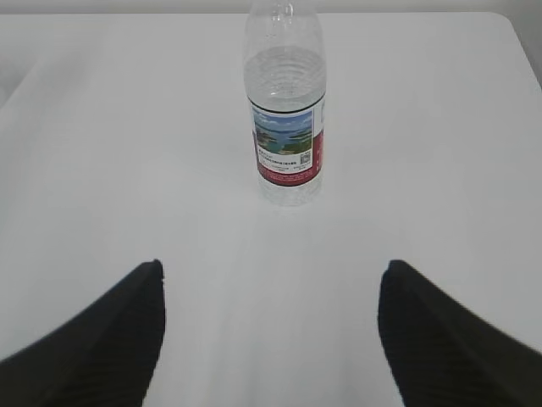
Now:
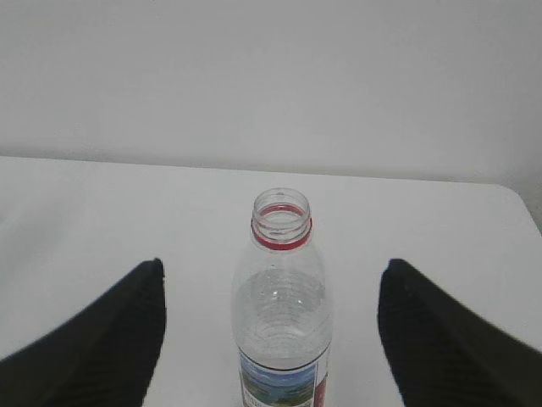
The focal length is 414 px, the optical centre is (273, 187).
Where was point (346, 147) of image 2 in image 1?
out of view
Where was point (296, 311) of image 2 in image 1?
[295, 59]
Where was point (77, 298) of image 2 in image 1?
[111, 117]
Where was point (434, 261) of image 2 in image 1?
[423, 76]
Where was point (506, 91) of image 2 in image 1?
out of view
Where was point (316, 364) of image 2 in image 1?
[312, 111]
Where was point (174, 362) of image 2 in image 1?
[200, 157]
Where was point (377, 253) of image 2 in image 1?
[372, 73]
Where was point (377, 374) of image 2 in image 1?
[367, 157]
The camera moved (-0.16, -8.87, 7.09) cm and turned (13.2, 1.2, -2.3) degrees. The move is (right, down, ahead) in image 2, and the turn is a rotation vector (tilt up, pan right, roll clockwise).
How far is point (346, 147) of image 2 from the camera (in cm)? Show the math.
In image 1: out of view, so can't triangulate
Depth by eye ≈ 56.9 cm
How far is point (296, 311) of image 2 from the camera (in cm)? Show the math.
In image 1: (295, 59)
Lens distortion: small
Without the rotation = (295, 59) rotated by (-13.2, -1.2, 2.3) degrees = (289, 159)
Shift in y = 159 - 311 = -152 px
Pixels from centre = 159 - 187 = -28 px
Depth = (focal length * move down - pixels from centre * move ahead) / shift = (414 * (-8.87) - (-28) * 7.09) / (-152) = (-3672.18 - (-198.52)) / (-152) = -3473.66 / (-152) = 22.9 cm
